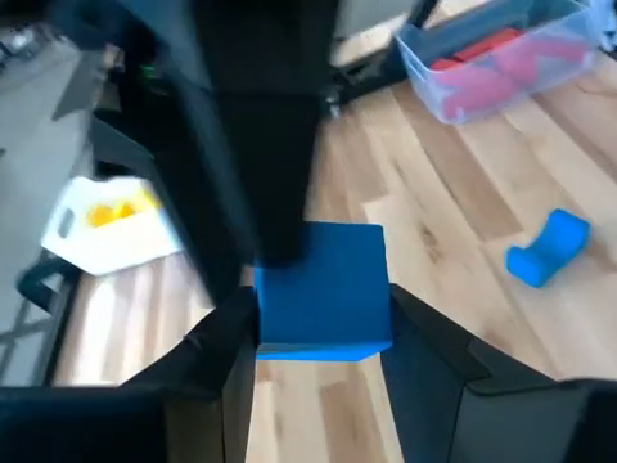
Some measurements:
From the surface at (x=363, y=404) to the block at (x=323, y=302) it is 11 inches.
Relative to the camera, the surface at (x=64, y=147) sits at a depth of 124 inches.
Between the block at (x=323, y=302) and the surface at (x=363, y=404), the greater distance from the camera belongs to the surface at (x=363, y=404).
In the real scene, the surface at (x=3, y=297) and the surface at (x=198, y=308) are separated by 93 inches, point to point.
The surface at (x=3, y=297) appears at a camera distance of 87 inches.
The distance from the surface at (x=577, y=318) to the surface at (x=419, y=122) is 12 inches.
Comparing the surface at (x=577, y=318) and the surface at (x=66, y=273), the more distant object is the surface at (x=66, y=273).
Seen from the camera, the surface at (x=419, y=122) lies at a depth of 21 inches.
